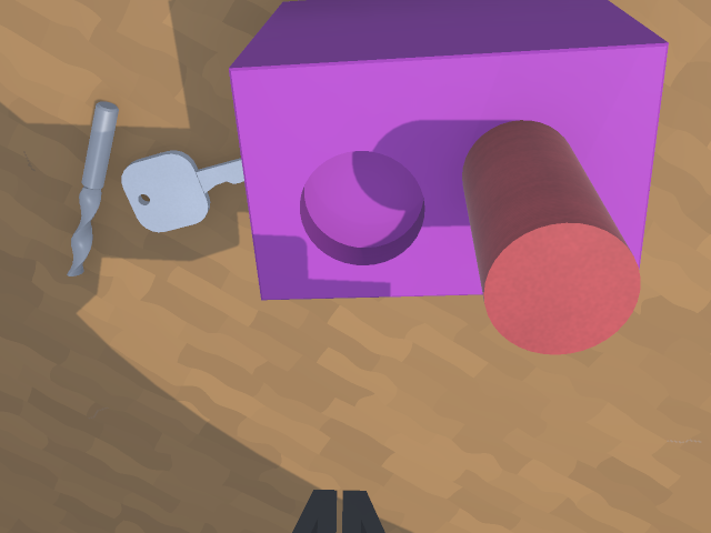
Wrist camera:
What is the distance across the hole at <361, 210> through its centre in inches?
1
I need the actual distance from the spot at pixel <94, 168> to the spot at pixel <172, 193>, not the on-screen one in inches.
1
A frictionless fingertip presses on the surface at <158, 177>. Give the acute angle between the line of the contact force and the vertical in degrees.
0
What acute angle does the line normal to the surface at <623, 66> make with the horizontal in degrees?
90
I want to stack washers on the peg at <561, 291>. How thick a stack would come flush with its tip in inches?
2
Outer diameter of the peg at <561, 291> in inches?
1
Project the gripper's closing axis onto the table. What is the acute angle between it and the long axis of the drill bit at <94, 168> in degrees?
72
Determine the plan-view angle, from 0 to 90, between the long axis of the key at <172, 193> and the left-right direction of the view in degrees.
16
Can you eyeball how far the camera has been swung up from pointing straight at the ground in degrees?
29
